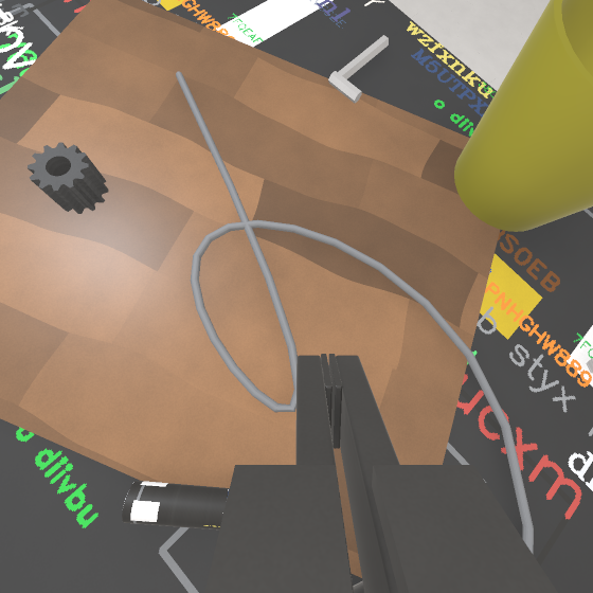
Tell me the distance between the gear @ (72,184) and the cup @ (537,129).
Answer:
201 millimeters
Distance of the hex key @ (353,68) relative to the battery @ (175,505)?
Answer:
252 millimeters
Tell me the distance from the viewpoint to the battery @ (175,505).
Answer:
123 millimeters
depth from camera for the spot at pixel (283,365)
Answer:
155 millimeters
